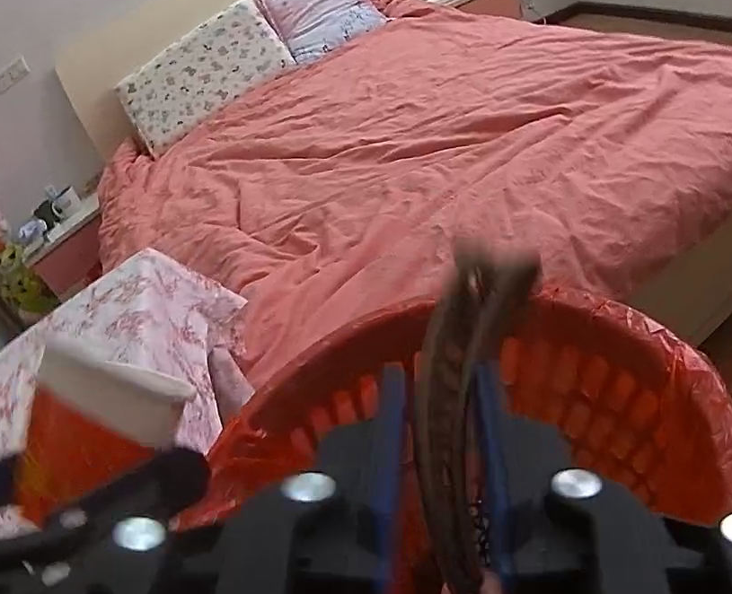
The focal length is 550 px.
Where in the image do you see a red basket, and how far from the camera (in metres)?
(631, 373), 0.261 metres

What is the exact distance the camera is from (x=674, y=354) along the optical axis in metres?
0.224

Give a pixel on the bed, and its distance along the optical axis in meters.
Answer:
(488, 149), 0.969 meters

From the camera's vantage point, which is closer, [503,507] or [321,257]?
[503,507]

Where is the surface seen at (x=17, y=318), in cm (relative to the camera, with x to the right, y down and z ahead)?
(-174.4, 14.4, 235.7)

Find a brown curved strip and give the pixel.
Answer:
[456,382]

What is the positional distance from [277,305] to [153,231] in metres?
0.739

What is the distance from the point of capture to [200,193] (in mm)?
1444

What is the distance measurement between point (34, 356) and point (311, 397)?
369 millimetres

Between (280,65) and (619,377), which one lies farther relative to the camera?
(280,65)

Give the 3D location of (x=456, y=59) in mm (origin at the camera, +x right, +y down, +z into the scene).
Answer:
(243, -663, 1430)

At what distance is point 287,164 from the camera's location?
1.361 metres

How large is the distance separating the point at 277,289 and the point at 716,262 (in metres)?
0.756

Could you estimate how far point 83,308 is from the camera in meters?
0.546

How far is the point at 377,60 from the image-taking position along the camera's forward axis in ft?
5.645

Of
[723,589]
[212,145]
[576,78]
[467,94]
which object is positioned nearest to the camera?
[723,589]

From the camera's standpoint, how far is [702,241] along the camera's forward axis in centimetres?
70.1

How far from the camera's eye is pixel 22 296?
216.3 centimetres

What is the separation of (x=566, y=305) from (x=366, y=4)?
220.1 centimetres

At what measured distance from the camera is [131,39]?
1980 mm
